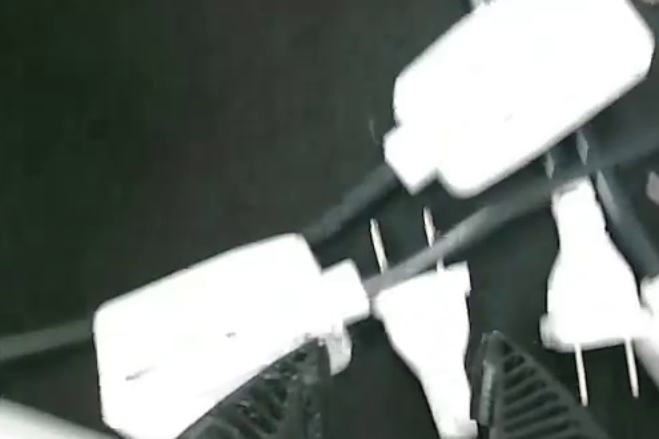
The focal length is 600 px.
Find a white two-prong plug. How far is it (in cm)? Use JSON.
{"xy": [428, 333], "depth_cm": 14.5}
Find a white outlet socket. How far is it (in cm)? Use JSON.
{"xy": [212, 337], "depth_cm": 14.3}
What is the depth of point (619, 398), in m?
0.154
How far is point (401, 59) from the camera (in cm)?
14.2
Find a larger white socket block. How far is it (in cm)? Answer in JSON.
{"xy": [518, 71], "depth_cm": 12.4}
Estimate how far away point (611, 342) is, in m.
0.153
